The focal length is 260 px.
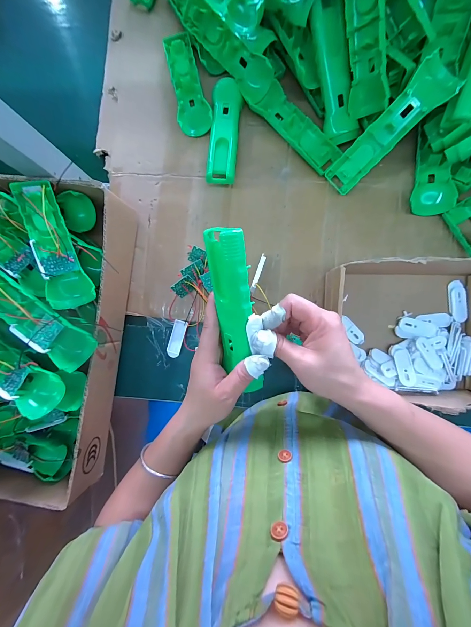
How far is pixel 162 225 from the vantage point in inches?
16.12

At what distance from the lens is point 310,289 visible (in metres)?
0.390

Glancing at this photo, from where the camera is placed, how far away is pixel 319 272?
38.9 centimetres

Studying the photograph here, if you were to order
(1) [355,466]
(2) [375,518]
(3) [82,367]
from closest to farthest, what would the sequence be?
(2) [375,518]
(1) [355,466]
(3) [82,367]

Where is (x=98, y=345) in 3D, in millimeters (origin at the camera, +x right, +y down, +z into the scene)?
(-180, 42, 345)

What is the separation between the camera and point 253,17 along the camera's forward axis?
1.106 feet

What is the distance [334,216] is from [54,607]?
1.618 ft

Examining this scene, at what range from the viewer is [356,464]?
0.716ft

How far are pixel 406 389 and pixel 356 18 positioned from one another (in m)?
0.469

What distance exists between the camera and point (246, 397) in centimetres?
39.7

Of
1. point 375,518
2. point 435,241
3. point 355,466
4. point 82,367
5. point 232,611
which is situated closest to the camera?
point 232,611

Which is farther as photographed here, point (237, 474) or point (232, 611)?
point (237, 474)

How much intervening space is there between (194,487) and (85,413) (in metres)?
0.183

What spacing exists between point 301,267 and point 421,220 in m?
0.181

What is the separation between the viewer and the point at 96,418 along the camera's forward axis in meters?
0.358

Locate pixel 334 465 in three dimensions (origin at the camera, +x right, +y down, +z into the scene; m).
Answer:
(0.085, 0.131, 0.225)

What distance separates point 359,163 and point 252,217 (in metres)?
0.164

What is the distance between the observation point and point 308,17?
0.332 meters

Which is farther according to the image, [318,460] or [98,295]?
[98,295]

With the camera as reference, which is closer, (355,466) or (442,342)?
(355,466)

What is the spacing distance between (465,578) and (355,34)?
52.4 centimetres

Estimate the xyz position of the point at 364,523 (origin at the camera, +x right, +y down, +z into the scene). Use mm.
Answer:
(88, 143, 179)

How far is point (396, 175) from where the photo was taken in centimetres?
39.0
